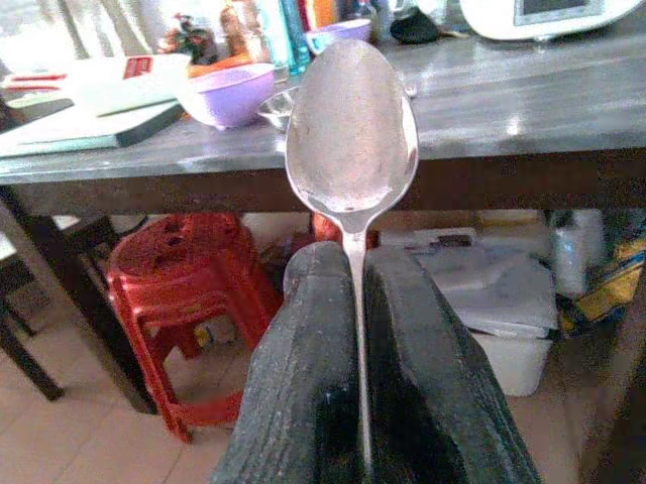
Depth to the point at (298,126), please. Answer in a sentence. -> The depth is 12.2 cm.
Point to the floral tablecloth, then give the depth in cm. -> I don't see the floral tablecloth anywhere in the frame.
